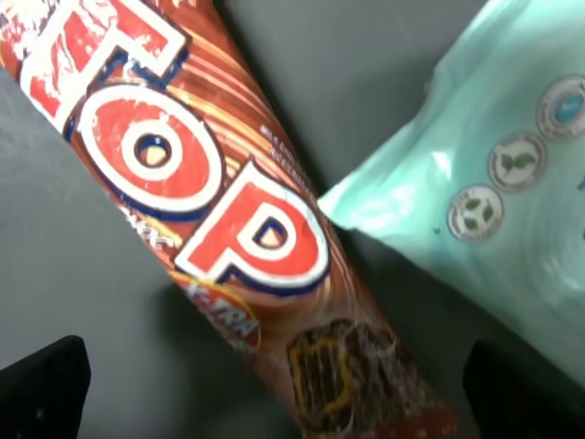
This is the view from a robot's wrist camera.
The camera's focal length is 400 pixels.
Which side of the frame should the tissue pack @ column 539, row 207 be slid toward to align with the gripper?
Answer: left
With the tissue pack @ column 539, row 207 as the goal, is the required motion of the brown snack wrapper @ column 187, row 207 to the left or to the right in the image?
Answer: right
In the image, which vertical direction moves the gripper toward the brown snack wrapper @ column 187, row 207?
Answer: up
